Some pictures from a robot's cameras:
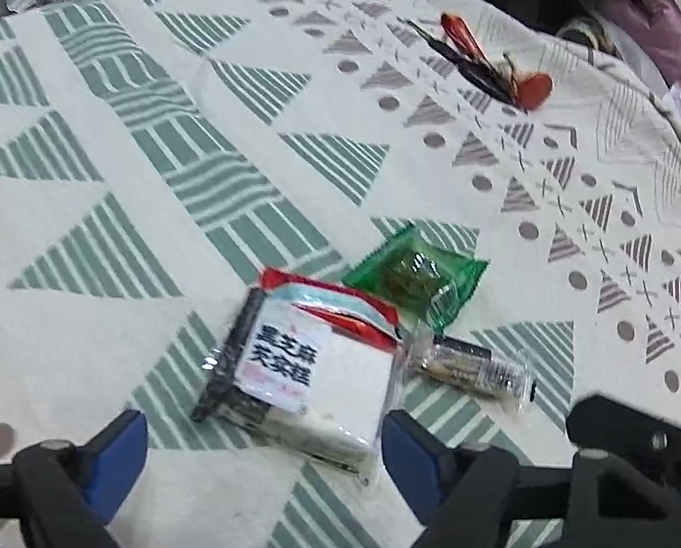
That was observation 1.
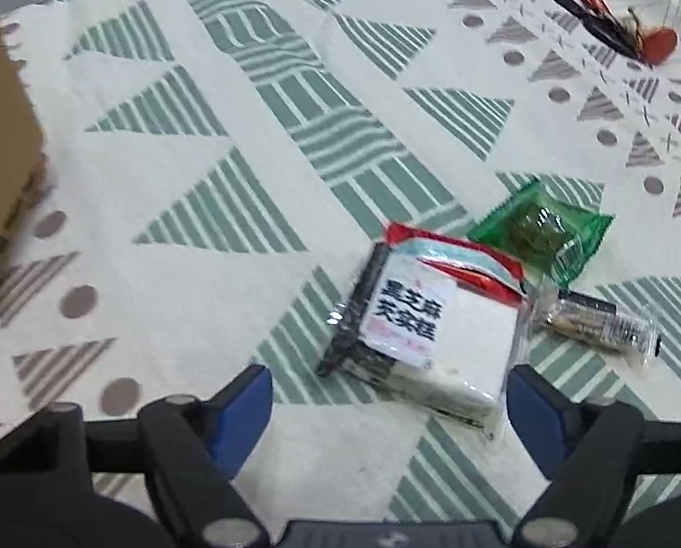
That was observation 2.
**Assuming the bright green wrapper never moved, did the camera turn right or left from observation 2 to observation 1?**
right

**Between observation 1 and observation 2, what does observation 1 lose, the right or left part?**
left

